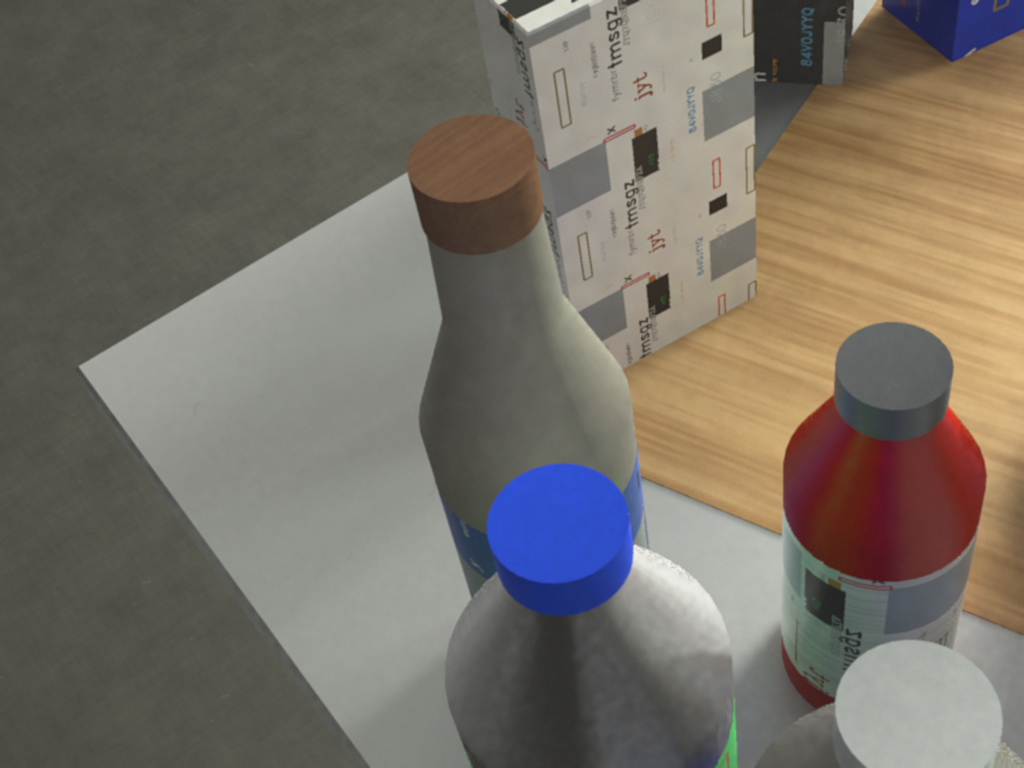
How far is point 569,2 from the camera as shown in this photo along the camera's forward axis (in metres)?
0.452

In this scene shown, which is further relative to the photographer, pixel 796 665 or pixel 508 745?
pixel 796 665

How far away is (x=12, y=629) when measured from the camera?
134.8 cm

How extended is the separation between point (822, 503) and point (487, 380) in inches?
4.05

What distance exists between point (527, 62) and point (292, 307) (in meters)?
0.216

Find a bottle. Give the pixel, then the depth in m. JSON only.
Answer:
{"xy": [587, 641], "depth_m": 0.310}

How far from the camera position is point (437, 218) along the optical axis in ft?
1.082

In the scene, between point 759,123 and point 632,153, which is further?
point 759,123

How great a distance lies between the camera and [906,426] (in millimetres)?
371

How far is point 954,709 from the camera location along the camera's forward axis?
0.265 m

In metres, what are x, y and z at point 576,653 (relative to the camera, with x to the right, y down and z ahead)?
(0.014, 0.058, 0.311)

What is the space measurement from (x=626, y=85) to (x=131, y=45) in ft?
5.177

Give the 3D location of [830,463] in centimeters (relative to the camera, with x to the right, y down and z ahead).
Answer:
(8.7, 2.2, 39.2)

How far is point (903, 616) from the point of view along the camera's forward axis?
1.375 feet

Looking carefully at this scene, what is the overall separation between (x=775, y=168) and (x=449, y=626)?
10.42 inches

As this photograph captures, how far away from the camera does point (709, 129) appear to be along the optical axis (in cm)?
51.7

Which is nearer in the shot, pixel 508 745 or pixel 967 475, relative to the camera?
pixel 508 745

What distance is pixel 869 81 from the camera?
2.213 ft
